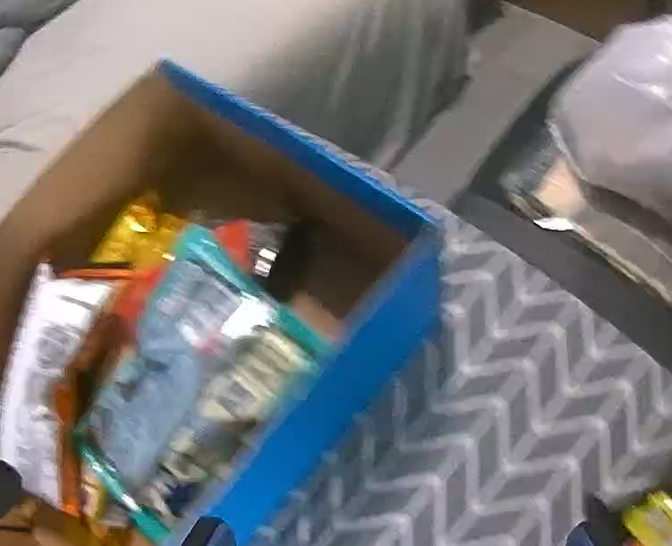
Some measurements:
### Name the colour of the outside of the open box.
The outside of the open box is blue.

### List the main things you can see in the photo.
There is an open box holding several shiny packets, a patterned fabric surface, a pale draped cloth and a greyish plastic-looking item at the upper right.

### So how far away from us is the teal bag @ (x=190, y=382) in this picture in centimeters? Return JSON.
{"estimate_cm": 25.4}

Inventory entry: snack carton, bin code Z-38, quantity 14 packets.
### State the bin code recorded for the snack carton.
The bin code recorded for the snack carton is Z-38.

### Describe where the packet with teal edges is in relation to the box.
The packet with teal edges is inside the open box, on top of other packets.

